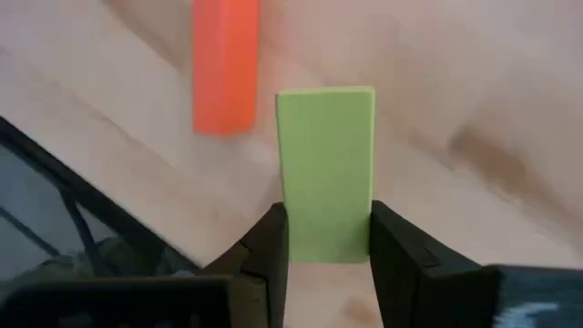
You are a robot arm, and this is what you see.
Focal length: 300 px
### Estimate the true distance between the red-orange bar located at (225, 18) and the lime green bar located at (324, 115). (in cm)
6.2 cm

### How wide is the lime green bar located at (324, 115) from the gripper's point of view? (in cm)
2.7 cm

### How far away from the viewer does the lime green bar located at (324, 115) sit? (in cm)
8.5 cm

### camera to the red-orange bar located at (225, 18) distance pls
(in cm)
11.3 cm

